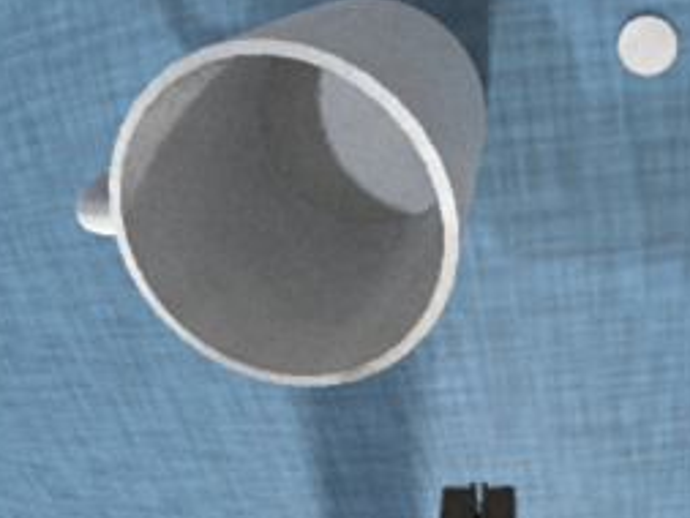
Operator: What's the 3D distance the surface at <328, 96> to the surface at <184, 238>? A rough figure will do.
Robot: Estimated: 76 mm.
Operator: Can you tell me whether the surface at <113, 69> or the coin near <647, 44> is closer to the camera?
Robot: The nearer one is the coin near <647, 44>.
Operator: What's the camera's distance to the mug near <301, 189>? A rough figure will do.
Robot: About 245 mm.
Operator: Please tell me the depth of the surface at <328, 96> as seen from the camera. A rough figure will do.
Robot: 226 mm from the camera.
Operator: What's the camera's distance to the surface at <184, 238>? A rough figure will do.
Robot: Looks like 184 mm.
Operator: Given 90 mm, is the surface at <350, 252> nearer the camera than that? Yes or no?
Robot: No.
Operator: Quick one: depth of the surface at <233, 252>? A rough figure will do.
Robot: It's about 200 mm away.
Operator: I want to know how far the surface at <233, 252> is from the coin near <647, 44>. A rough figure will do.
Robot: Straight line: 148 mm.
